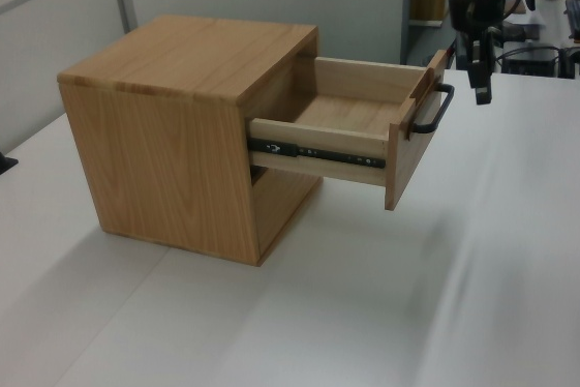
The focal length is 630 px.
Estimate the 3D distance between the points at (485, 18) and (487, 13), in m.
0.006
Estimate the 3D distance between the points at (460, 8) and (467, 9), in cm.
1.1
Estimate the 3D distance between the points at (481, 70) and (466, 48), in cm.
4.9
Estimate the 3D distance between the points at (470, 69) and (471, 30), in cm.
5.5
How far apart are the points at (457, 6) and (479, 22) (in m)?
0.038
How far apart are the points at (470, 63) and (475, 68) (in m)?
0.012
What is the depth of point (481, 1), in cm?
88.4
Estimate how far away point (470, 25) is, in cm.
90.6
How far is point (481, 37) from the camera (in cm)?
91.2
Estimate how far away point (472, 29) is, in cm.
90.8
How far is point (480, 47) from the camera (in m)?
0.919
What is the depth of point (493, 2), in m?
0.890
